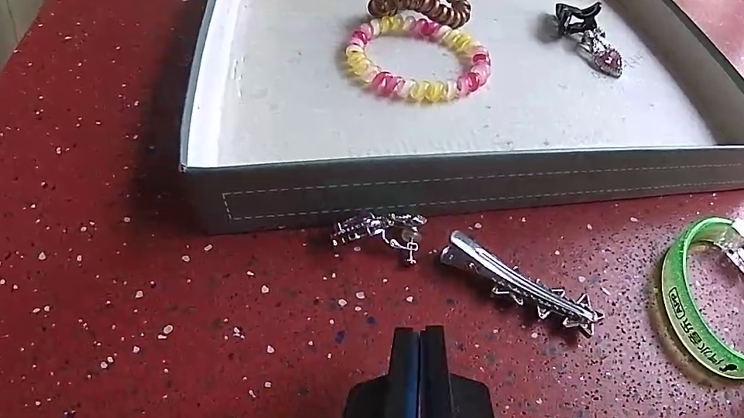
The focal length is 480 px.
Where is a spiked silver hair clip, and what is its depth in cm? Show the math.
Location: (519, 289)
Edge pixels: (444, 246), (595, 324)
Span in pixels = sqrt((595 - 444)**2 + (324 - 246)**2) = 170 px
Actual span ~ 6.1 cm
Distance = focal length * actual span / span in pixels = 480 * 6.1 / 170 = 17.2 cm
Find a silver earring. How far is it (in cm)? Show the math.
Location: (378, 228)
Edge pixels: (336, 222), (420, 242)
Span in pixels = sqrt((420 - 336)**2 + (242 - 222)**2) = 86 px
Actual span ~ 3.1 cm
Distance = focal length * actual span / span in pixels = 480 * 3.1 / 86 = 17.3 cm
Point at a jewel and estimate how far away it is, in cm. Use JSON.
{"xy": [581, 29], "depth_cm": 26.7}
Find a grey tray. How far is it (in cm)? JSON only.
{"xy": [461, 196], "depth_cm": 17.5}
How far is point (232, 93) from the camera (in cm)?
20.8
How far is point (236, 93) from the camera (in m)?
0.208
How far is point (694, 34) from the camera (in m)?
0.262
